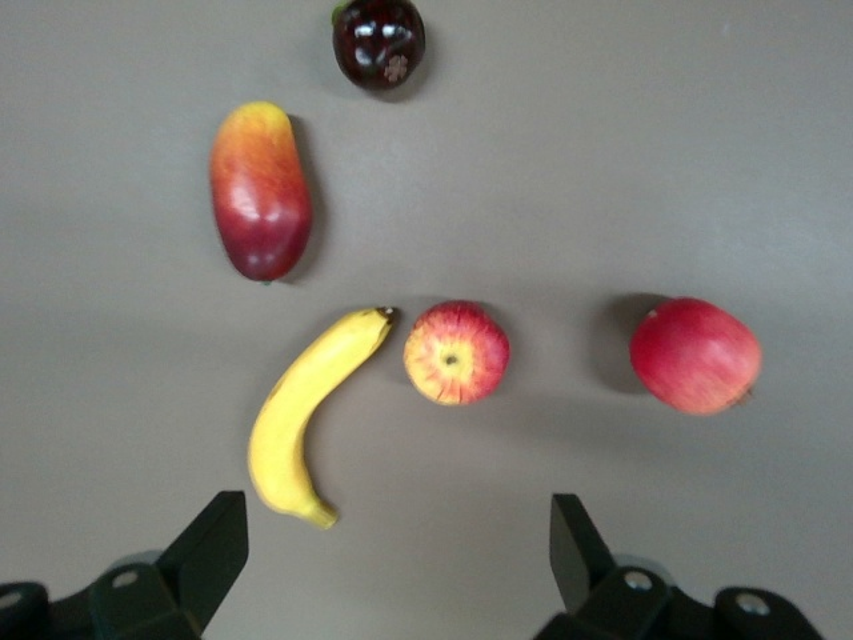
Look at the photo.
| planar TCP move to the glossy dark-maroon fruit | left: 2.2cm; up: 22.7cm |
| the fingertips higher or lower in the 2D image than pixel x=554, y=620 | higher |
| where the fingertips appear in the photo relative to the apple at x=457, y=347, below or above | below |
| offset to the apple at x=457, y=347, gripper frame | right: 2.8cm; up: 3.3cm; forward: 17.8cm |
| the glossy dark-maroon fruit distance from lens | 32.3cm |
